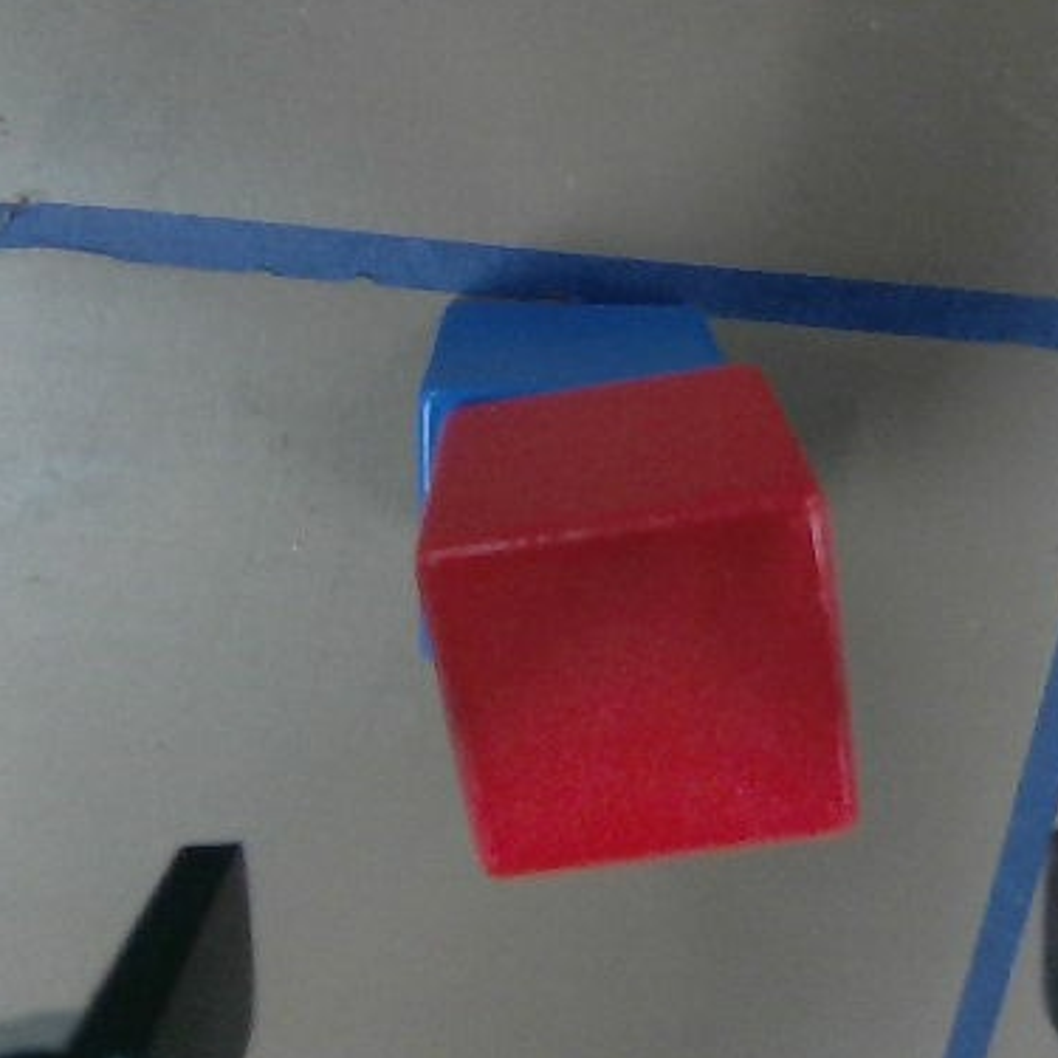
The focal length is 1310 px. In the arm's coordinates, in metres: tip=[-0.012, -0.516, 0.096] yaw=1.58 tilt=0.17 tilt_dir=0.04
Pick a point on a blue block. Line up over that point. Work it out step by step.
Blue block: at (500, 351)
Where the gripper would land: (637, 851)
Error right in the image ~ -0.018 m
Error up in the image ~ 0.049 m
Image right, in the arm's axes = (cos(yaw), sin(yaw)) = (cos(1.58), sin(1.58)) = (-0.009, 1.000)
Image up, in the arm's axes = (-sin(yaw), cos(yaw)) = (-1.000, -0.009)
Move = error right * image right + error up * image up = -0.018 * (-0.009, 1.000) + 0.049 * (-1.000, -0.009) = (-0.049, -0.018) m
Target = tip + move = (-0.012, -0.516) + (-0.049, -0.018) = (-0.061, -0.534) m
Distance to move = sqrt((-0.049)**2 + (-0.018)**2) = 0.052 m
Lined up to begin with (within 0.02 m)? 0.052 >= 0.02, so no
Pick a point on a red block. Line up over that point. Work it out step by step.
Red block: at (627, 562)
Where the gripper would land: (637, 851)
Error right in the image ~ -0.002 m
Error up in the image ~ 0.040 m
Image right, in the arm's axes = (cos(yaw), sin(yaw)) = (cos(1.58), sin(1.58)) = (-0.009, 1.000)
Image up, in the arm's axes = (-sin(yaw), cos(yaw)) = (-1.000, -0.009)
Move = error right * image right + error up * image up = -0.002 * (-0.009, 1.000) + 0.040 * (-1.000, -0.009) = (-0.040, -0.002) m
Target = tip + move = (-0.012, -0.516) + (-0.040, -0.002) = (-0.052, -0.518) m
Distance to move = sqrt((-0.040)**2 + (-0.002)**2) = 0.040 m
Lined up to begin with (within 0.02 m)? 0.040 >= 0.02, so no
